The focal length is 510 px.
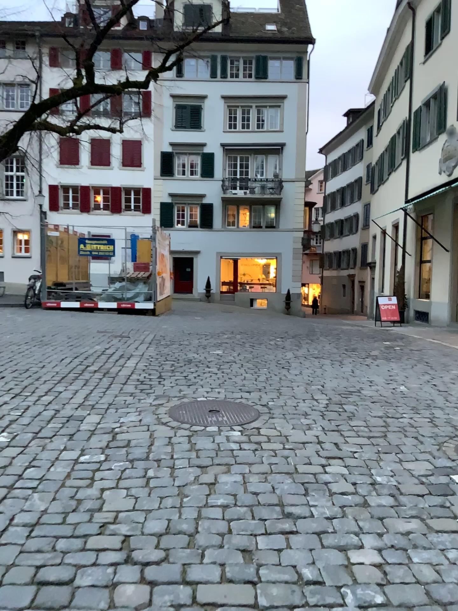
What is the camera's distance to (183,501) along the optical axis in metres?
2.72

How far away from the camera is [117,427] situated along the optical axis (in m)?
3.86

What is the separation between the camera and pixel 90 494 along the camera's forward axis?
279cm

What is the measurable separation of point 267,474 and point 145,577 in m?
1.14

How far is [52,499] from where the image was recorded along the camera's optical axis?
8.95 feet

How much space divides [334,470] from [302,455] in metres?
0.27

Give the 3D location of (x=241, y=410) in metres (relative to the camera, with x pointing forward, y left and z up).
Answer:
(4.35, -0.11, -0.96)

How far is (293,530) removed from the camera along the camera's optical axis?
2.46 metres

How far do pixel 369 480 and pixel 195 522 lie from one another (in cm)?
113

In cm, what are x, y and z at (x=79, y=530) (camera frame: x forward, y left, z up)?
(243, 71, -110)

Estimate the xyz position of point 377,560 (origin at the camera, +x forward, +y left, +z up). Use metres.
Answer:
(2.24, -0.66, -1.15)

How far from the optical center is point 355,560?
223cm

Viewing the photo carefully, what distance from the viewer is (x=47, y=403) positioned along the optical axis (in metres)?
4.38

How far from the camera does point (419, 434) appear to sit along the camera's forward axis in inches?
151

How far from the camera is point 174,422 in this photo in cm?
402
